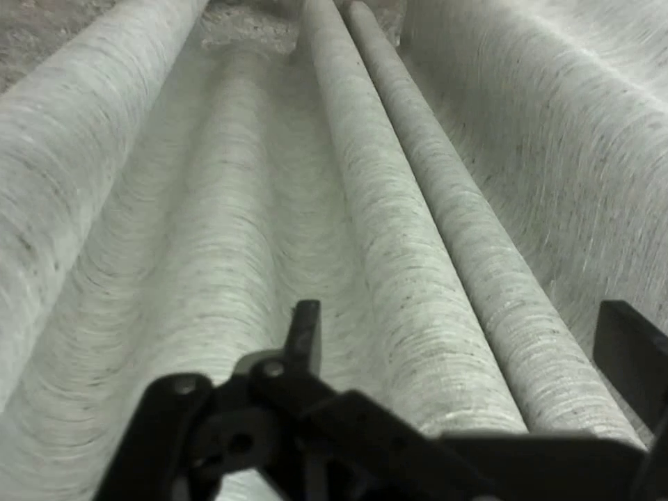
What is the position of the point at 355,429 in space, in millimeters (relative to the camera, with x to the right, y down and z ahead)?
(4, 31, 88)

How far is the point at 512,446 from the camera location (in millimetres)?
92

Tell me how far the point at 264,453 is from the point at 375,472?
0.045 meters

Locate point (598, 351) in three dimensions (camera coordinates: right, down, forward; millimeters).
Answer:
(82, 31, 155)

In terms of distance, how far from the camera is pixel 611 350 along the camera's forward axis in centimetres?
14.5

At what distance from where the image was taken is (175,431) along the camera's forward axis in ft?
0.313

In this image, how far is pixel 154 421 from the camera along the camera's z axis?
0.324 ft

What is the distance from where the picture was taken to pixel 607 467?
0.085 m

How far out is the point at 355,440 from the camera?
0.086 metres

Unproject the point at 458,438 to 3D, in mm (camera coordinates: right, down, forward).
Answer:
(23, 35, 93)

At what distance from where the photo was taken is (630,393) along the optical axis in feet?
0.441

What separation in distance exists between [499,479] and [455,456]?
1.2cm

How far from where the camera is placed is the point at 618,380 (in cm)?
14.2

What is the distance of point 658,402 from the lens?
12.4 cm
